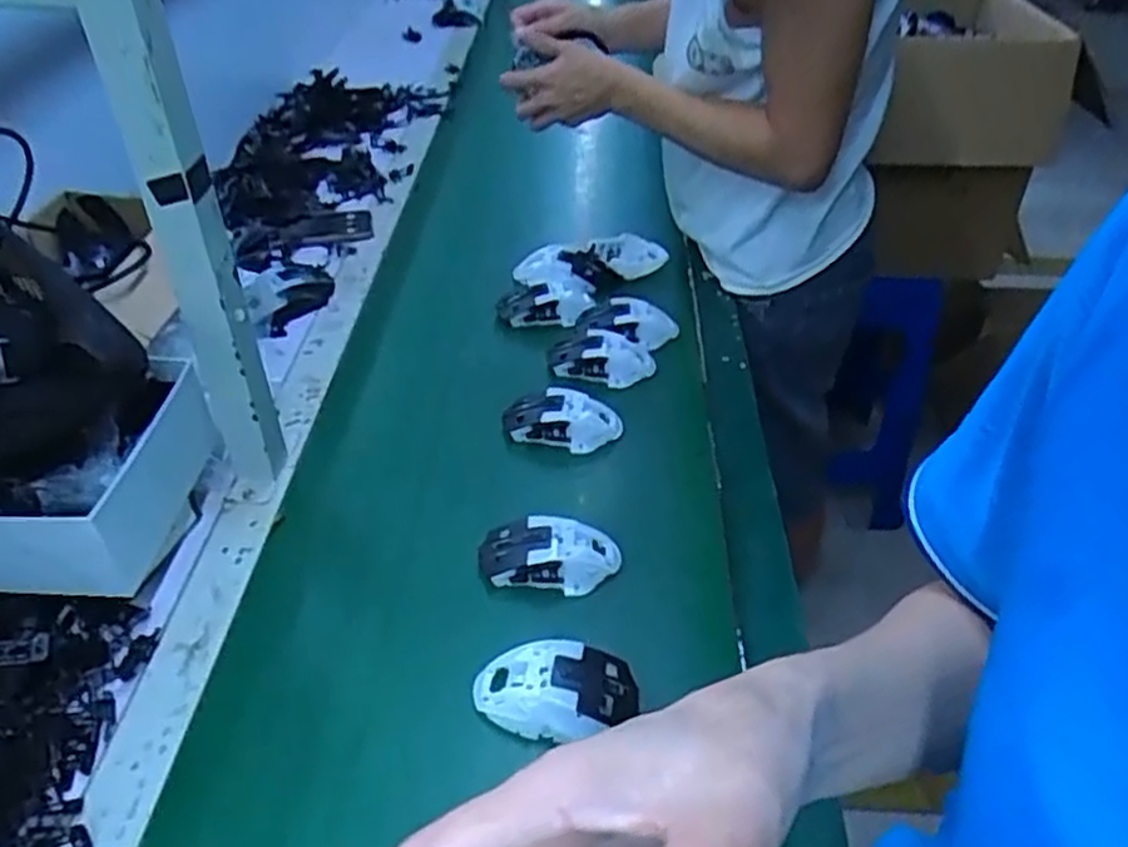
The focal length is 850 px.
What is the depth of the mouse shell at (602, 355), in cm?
90.0
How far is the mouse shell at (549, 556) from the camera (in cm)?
69.9
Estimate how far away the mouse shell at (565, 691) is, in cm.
60.5
